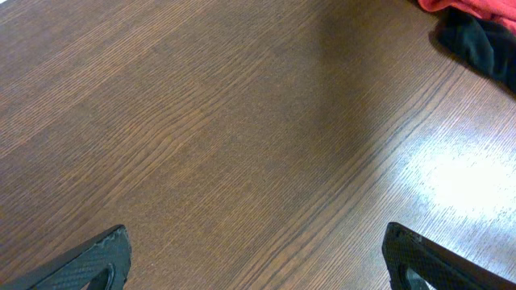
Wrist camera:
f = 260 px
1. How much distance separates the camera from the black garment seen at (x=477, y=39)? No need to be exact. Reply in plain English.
I'd say 306 millimetres.
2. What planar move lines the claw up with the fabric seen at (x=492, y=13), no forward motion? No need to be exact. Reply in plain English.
278 millimetres to the right and 78 millimetres up, roughly.
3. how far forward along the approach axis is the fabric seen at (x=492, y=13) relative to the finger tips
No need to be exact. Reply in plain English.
The fabric seen at (x=492, y=13) is 277 millimetres ahead.
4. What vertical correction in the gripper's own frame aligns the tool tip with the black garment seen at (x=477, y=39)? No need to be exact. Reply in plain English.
The up/down move of the end effector in its own frame that lines it up with the black garment seen at (x=477, y=39) is 51 millimetres up.
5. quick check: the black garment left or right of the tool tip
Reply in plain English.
It's right for the black garment.
